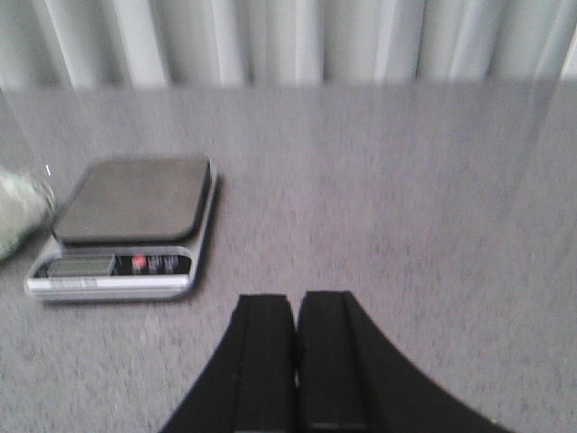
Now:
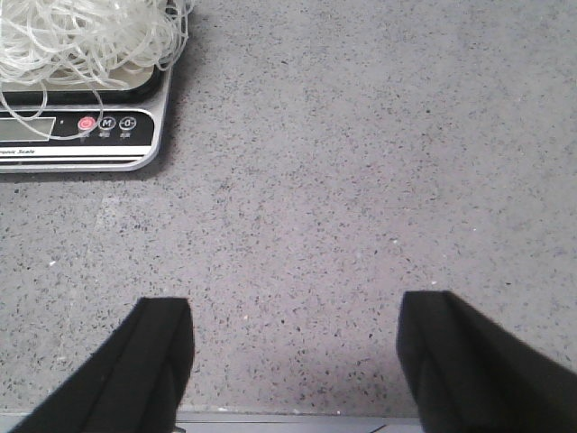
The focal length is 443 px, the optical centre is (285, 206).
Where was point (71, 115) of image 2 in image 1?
[127, 254]
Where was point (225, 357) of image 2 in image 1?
out of view
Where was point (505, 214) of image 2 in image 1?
[478, 329]
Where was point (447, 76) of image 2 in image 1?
[422, 222]
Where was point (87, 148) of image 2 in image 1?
[138, 278]
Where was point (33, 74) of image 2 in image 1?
[102, 224]
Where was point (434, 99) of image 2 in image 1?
[412, 239]
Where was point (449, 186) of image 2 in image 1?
[429, 306]
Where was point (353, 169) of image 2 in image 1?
hidden
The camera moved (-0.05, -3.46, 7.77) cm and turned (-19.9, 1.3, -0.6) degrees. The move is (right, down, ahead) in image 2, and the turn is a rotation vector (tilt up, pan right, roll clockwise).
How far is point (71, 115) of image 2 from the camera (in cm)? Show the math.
In image 1: (127, 254)
Lens distortion: small
With the camera's turn undone = (127, 254) rotated by (19.9, -1.3, 0.6) degrees = (112, 96)
Parallax in x = 112 - 71 = 41 px
Pixels from centre = 112 - 285 = -173 px
Depth = (focal length · move right - pixels from centre · move ahead) / parallax = (443 · (-0.05) - (-173) · 7.77) / 41 = (-22.15 - (-1344.21)) / 41 = 1322.06 / 41 = 32.2 cm
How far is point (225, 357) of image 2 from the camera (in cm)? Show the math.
In image 1: out of view, so can't triangulate
Depth ≈ 25.5 cm
